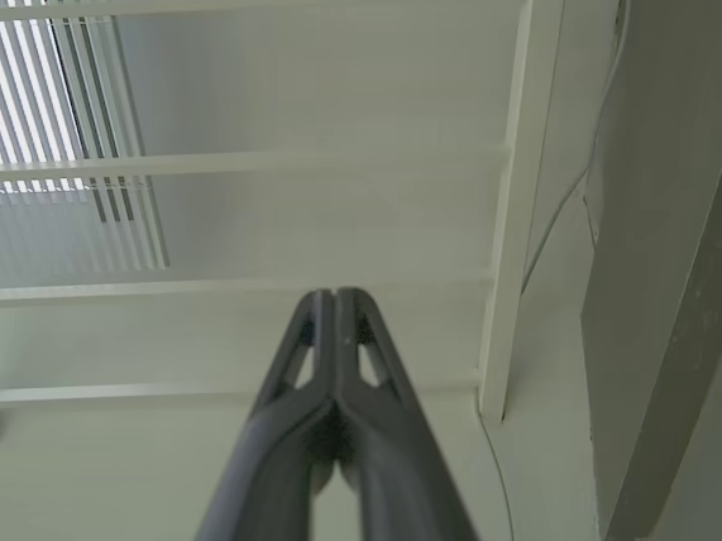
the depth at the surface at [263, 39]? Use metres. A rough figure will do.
About 0.84 metres

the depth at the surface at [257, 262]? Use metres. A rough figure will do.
About 1.09 metres

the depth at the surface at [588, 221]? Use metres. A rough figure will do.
About 1.03 metres

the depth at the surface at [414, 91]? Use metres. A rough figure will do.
About 0.91 metres

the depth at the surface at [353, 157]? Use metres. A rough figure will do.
About 0.77 metres

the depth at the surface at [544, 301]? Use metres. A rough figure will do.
About 1.07 metres

